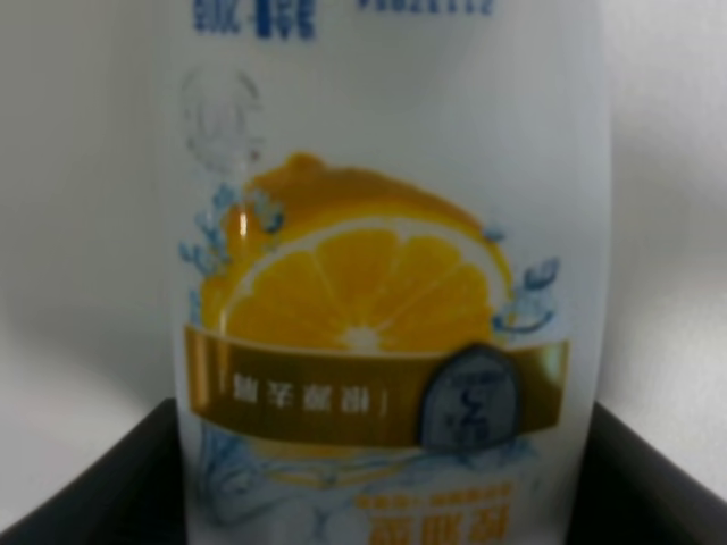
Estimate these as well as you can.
From the camera, how far is point <31, 386>? Answer in a sentence.
In this image, the depth of point <31, 386> is roughly 0.129 metres.

Estimate the distance from the camera to point <30, 234>. Tell me briefly.
Along the camera's viewing axis, point <30, 234> is 0.118 metres out.

Estimate depth: point <125, 78>. Tell me briefly.
The distance from the camera to point <125, 78> is 0.107 metres.

